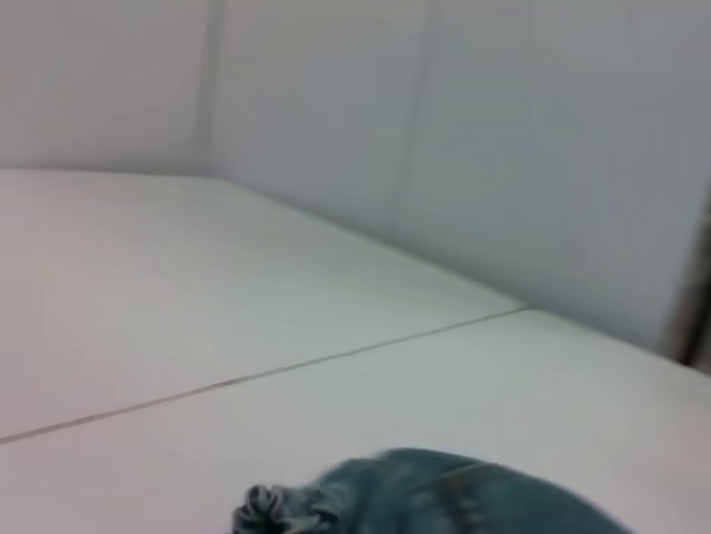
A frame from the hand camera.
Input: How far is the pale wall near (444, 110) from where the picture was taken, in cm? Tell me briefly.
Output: From the lens, the pale wall near (444, 110) is about 89.9 cm away.
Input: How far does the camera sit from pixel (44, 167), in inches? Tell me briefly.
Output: The depth of pixel (44, 167) is 35.8 in.
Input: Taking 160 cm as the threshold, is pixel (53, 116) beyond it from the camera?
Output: No.
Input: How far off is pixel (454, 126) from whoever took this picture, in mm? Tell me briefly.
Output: Looking through the camera, pixel (454, 126) is about 894 mm away.
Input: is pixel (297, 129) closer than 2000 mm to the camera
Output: Yes.
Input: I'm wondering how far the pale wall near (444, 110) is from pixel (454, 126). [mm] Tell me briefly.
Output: Pixel (454, 126) and the pale wall near (444, 110) are 25 mm apart.
